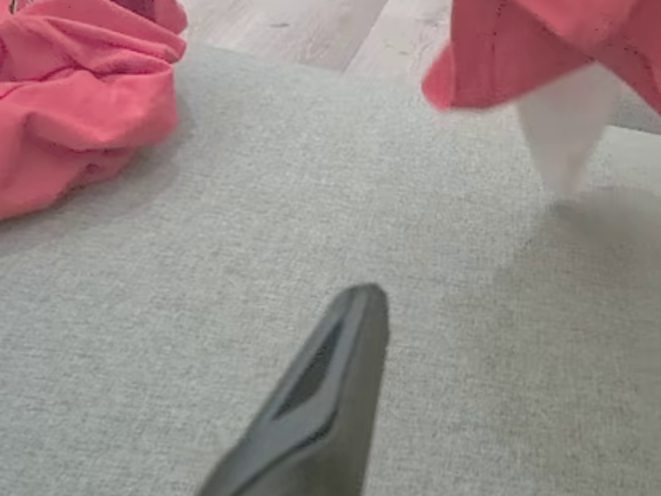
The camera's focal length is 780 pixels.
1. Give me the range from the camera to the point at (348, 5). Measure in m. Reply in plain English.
Maybe 1.601 m.
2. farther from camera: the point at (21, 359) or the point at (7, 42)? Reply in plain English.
The more distant is the point at (7, 42).
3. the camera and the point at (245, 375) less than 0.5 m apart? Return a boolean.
true
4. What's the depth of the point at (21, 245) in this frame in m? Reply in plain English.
The depth is 0.312 m.
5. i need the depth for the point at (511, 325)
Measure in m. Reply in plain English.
Depth: 0.282 m.
